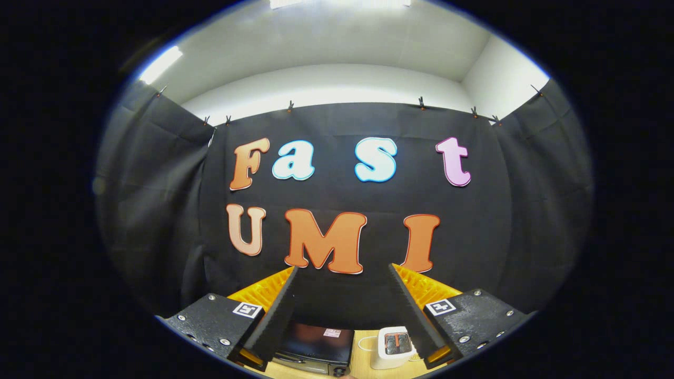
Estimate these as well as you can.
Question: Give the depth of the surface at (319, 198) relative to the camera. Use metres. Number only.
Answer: 0.712

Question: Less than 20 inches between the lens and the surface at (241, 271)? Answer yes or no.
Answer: No

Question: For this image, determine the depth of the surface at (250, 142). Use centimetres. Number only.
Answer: 84.5

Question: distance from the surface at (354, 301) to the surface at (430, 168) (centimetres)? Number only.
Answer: 73.3

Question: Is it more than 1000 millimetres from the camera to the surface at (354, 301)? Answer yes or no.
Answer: No

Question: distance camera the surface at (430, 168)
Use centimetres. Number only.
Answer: 65.1

